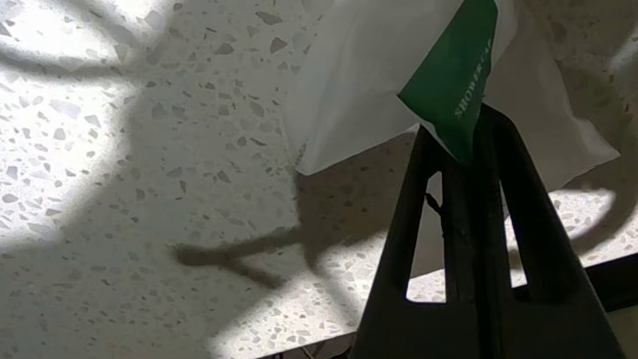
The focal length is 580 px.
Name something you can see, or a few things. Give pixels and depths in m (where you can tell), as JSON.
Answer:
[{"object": "speckled counter", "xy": [70, 119], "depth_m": 0.168}, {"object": "white sachet", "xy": [417, 21]}]

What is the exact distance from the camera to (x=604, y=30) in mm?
125

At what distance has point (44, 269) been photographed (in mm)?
210

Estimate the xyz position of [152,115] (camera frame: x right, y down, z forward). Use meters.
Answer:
(-0.043, -0.017, 0.162)

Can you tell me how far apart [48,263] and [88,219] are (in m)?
0.03

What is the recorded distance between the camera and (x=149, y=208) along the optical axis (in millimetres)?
184

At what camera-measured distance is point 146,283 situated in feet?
0.68

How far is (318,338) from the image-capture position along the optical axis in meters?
0.21

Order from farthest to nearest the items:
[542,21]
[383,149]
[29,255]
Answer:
[29,255], [383,149], [542,21]

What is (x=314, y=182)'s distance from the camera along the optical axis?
167mm

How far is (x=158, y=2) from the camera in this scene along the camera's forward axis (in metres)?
0.14

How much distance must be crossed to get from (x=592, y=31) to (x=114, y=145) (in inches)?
5.12

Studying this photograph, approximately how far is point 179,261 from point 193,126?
0.180 ft

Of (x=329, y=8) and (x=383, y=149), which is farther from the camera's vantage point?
(x=383, y=149)

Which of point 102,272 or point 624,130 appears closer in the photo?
point 624,130

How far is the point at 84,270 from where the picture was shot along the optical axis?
20.7 centimetres

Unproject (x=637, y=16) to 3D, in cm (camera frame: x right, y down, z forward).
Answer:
(7.3, -3.8, 12.1)

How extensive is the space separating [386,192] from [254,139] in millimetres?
40
